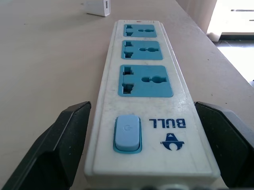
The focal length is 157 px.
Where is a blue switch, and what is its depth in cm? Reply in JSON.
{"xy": [127, 132], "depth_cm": 7.1}
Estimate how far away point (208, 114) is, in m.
0.082
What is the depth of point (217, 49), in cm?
20.0
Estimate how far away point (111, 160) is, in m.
0.066
